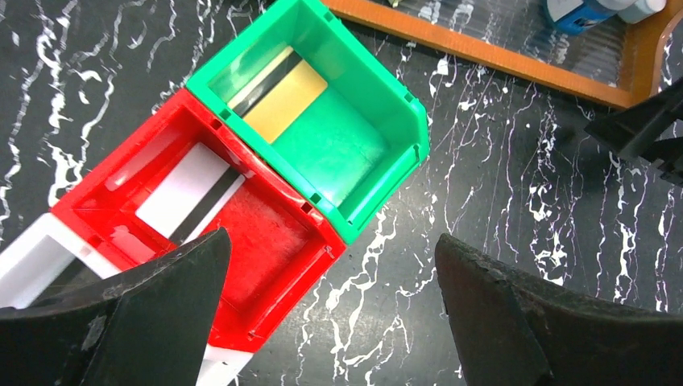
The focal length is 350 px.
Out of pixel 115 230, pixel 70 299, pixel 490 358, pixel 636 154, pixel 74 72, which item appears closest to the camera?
pixel 70 299

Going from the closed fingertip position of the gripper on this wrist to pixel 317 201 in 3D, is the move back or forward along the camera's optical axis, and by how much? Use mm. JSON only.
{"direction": "forward", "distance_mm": 112}

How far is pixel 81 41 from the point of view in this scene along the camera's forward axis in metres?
0.301

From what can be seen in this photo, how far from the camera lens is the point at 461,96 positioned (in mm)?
380

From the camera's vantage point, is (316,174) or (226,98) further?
(316,174)

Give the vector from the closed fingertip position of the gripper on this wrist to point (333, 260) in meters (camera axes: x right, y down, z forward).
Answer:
(0.001, 0.038, 0.158)

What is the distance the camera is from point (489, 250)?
38.0 cm

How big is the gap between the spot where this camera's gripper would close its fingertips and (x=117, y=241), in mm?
176

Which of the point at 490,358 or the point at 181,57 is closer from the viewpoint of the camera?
the point at 490,358

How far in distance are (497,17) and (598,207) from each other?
10.08 inches

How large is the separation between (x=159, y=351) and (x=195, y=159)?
0.248 m

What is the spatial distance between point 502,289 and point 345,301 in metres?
0.269

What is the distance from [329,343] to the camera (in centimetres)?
33.8

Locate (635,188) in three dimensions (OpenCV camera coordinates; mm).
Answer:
(372, -10, 427)

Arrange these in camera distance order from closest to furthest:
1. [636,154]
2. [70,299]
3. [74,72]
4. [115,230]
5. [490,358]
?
[70,299] → [490,358] → [115,230] → [74,72] → [636,154]

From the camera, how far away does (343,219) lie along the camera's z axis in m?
0.277

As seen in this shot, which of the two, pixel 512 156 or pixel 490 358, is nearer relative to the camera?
pixel 490 358

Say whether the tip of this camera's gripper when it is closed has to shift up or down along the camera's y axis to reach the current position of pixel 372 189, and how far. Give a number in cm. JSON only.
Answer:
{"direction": "up", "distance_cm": 2.4}

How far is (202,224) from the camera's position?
1.034 feet

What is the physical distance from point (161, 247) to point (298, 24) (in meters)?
0.228

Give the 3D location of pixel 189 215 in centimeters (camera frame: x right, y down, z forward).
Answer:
(-13.1, 1.7, 31.3)

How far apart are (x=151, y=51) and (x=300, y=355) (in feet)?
1.029

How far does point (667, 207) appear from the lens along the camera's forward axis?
436 millimetres

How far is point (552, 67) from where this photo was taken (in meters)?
0.380

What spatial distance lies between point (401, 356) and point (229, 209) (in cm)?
22.6

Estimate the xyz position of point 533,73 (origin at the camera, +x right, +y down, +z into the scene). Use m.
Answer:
(0.216, -0.134, 0.375)

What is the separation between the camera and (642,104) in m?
0.336
